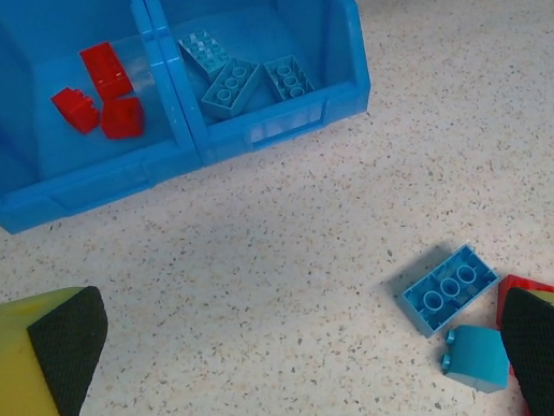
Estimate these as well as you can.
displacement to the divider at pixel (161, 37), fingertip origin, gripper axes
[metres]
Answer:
left by 0.106, up by 0.012, forward by 0.245
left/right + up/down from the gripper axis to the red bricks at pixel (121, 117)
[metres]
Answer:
left by 0.167, down by 0.068
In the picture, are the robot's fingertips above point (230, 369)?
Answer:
Yes
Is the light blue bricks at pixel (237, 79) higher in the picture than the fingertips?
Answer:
Yes
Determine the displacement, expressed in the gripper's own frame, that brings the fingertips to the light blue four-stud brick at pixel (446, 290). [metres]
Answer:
right by 0.100, down by 0.143, forward by 0.152
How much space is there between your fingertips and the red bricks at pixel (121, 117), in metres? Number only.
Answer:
0.337
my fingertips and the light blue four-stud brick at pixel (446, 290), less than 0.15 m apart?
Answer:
No
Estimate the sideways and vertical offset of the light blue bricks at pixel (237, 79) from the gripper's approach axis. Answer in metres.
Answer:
left by 0.064, down by 0.042
